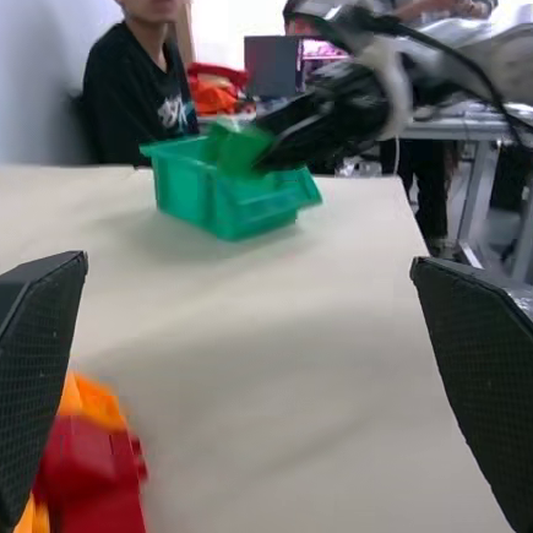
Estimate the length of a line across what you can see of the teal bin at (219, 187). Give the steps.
Real size: about 17.6 cm
Opposite edges: (152, 163), (297, 215)
Size in pixels = sqrt((297 - 152)^2 + (215 - 163)^2) = 154 px
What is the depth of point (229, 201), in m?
0.471
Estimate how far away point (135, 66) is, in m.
1.003
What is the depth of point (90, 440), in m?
0.203
